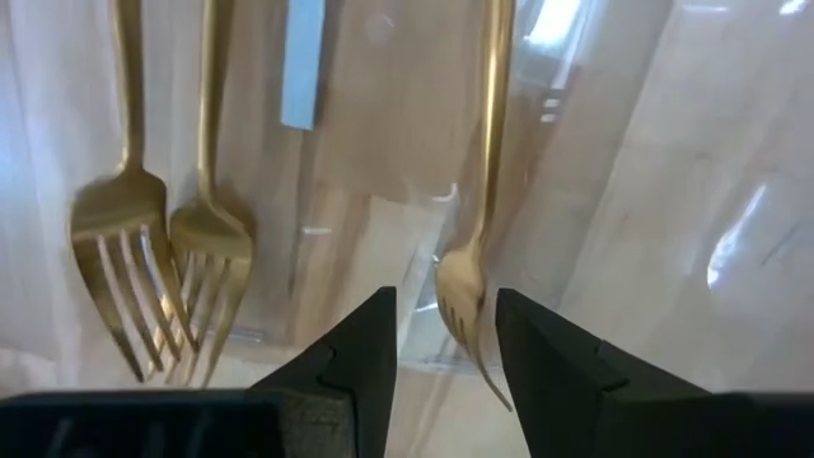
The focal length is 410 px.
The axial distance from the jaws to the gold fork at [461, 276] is 2.7 cm.
